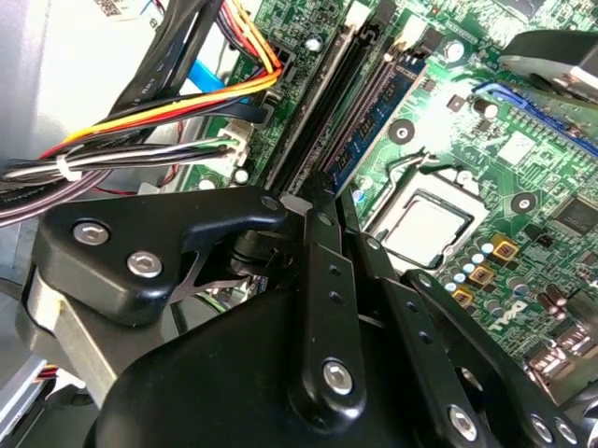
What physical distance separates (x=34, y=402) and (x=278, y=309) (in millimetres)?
162

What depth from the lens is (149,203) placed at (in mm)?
90

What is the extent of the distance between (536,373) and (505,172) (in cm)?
14.5

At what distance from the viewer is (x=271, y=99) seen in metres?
0.153

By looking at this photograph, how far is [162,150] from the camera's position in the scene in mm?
131

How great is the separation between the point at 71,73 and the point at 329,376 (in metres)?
0.193

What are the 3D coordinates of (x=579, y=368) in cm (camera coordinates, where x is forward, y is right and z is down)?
(21.4, 16.5, 8.6)

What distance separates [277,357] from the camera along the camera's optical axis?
7.3 cm

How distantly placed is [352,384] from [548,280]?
0.194 meters

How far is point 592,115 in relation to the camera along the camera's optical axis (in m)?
0.106

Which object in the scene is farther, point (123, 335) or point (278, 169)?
point (278, 169)

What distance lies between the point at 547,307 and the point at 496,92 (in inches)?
5.21

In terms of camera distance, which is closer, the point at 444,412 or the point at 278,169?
the point at 444,412

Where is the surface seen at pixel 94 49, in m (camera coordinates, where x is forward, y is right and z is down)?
(0.175, -0.097, -0.082)

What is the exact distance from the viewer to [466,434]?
64mm

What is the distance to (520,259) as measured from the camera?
20.2 centimetres

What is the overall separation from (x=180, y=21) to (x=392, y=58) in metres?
0.086

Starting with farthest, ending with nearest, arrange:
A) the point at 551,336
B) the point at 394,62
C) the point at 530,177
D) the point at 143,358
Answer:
1. the point at 551,336
2. the point at 530,177
3. the point at 394,62
4. the point at 143,358

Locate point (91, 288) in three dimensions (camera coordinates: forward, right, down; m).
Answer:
(0.069, -0.039, 0.013)

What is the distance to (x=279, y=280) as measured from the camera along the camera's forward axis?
11.1 centimetres

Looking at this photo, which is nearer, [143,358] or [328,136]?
[143,358]

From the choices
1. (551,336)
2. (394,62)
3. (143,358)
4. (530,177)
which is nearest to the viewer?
(143,358)

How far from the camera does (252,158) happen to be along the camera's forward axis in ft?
0.580
